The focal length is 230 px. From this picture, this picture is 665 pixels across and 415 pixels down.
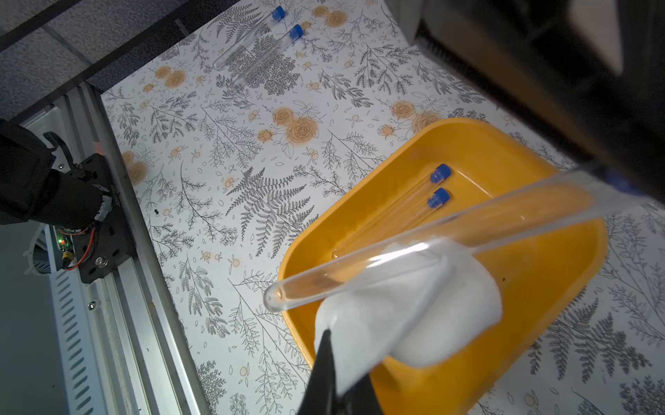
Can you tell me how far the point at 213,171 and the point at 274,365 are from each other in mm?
250

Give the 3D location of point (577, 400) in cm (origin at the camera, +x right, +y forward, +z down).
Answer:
(19.9, 19.1, 14.7)

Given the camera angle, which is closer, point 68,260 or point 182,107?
point 68,260

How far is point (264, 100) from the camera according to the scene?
367 millimetres

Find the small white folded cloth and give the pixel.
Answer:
(432, 315)

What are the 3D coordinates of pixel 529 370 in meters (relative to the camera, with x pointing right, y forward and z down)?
(0.168, 0.202, 0.131)

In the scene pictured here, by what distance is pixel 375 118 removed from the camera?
0.319 m

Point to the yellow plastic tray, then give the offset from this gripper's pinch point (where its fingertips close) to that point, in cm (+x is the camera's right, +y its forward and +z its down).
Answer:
(371, 208), offset (3.9, 16.0, -5.2)

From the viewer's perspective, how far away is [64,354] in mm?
278

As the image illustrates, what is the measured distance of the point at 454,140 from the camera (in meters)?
0.241

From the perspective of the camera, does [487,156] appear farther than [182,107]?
No

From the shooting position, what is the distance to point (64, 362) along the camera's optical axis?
27.4 centimetres

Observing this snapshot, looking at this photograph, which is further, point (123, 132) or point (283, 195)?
point (123, 132)

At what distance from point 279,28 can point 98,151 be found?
36.9 cm

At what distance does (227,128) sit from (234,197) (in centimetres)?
11.7

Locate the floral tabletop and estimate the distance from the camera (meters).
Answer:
(251,180), 0.318 meters

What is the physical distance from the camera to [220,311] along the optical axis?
264mm

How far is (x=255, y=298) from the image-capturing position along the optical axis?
0.263 meters

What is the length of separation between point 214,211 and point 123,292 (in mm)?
146

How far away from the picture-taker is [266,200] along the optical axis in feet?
0.996
